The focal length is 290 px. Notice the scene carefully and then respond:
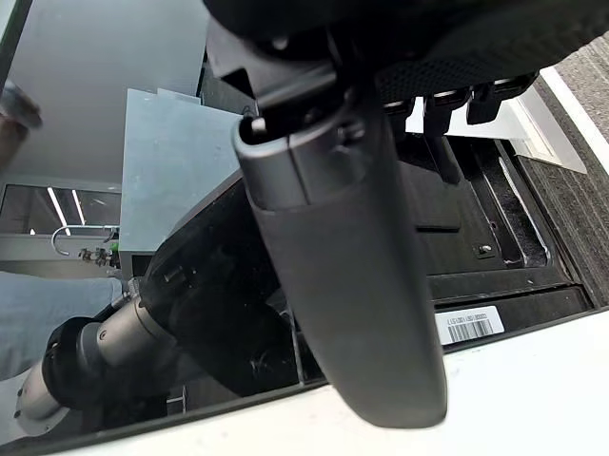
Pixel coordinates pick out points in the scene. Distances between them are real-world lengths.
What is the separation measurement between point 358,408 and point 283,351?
0.042 meters

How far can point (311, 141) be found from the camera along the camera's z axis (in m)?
0.041

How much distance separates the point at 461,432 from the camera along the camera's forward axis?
0.105 metres

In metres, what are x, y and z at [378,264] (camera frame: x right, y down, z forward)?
(0.011, 0.005, 0.045)

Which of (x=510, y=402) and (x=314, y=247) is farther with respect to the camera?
(x=510, y=402)

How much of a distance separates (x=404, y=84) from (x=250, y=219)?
0.196 feet

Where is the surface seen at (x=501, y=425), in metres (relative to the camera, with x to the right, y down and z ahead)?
(0.073, 0.074, 0.109)

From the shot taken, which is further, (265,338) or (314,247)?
(265,338)

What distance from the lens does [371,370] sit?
0.058 metres

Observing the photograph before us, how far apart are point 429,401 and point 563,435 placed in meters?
0.094

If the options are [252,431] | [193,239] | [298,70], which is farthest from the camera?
[193,239]

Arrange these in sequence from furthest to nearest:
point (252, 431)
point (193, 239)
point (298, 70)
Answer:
point (193, 239)
point (252, 431)
point (298, 70)

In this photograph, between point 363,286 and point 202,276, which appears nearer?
point 363,286

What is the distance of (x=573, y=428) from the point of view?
111mm

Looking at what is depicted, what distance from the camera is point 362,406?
0.217 feet

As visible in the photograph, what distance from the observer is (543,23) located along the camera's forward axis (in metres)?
0.038

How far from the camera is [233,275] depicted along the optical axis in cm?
10.1

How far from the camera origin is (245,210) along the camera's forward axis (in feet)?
0.301

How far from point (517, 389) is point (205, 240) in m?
0.146

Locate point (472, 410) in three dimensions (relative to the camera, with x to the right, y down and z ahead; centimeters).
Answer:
(6.4, 7.1, 11.3)

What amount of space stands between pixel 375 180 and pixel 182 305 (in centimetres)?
8.8

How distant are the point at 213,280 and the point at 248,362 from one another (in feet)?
0.107

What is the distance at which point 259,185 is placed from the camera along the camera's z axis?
0.042 m
